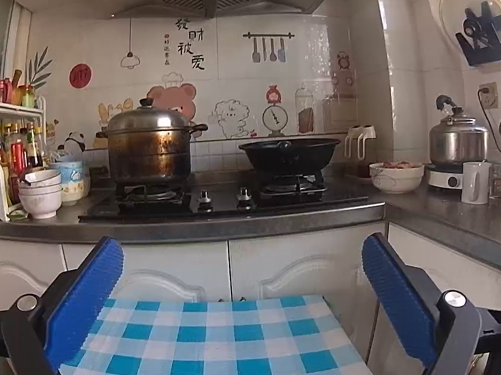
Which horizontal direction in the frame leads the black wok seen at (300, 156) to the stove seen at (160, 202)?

Left

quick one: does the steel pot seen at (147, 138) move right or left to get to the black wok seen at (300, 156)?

Right

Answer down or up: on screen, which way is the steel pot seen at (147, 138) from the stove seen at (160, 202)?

Up

